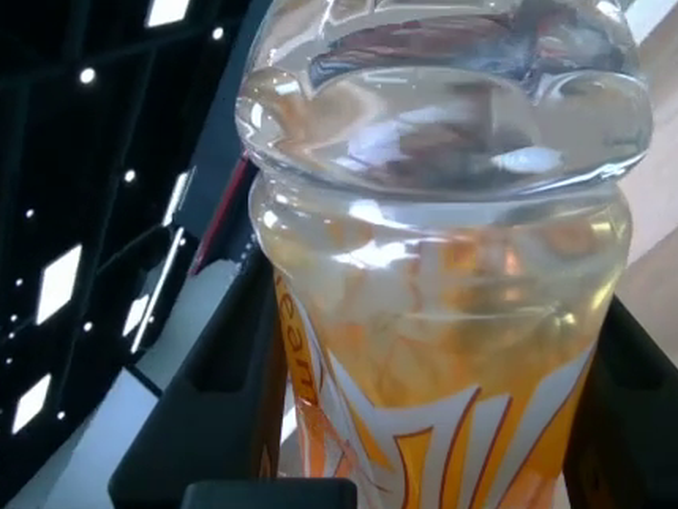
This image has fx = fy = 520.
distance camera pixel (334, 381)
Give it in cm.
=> roughly 9 centimeters
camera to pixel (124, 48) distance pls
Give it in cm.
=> roughly 279 centimeters
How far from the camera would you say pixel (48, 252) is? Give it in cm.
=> roughly 320 centimeters
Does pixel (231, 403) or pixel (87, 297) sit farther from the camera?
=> pixel (87, 297)
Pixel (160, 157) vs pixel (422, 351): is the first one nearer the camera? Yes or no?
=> no
